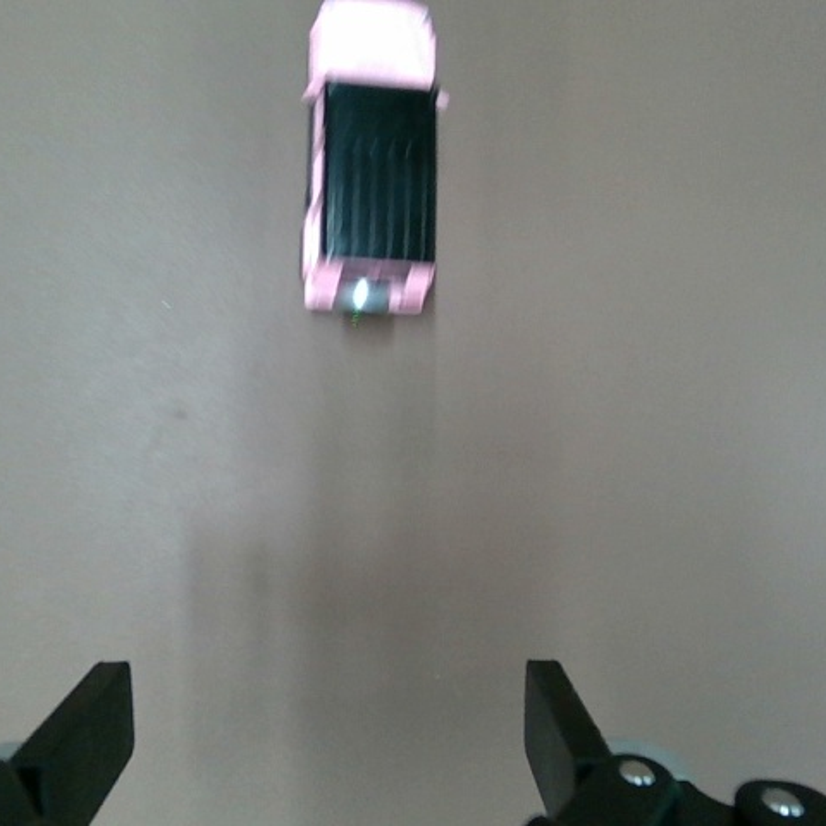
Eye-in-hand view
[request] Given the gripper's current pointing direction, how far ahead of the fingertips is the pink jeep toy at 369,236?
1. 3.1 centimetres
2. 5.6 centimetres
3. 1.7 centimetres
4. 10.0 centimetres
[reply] 4
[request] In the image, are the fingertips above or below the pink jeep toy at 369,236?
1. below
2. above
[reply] 1
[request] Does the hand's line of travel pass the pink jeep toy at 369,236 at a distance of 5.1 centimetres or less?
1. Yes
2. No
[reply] 2
